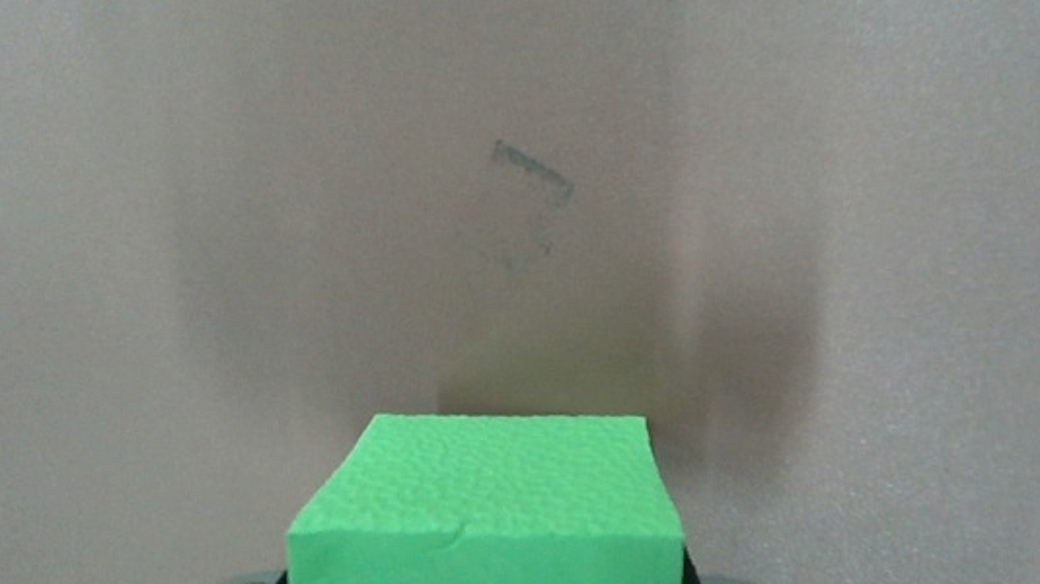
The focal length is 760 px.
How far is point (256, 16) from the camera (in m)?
0.173
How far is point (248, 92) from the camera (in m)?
0.176
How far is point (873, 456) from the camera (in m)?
0.157
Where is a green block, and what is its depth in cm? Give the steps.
Location: (485, 565)
Edge pixels: (289, 575), (680, 575)
Apparent size = 680 - 289 = 391 px
Actual size: about 5.8 cm
Distance = focal length * actual size / apparent size = 760 * 5.8 / 391 = 11.3 cm
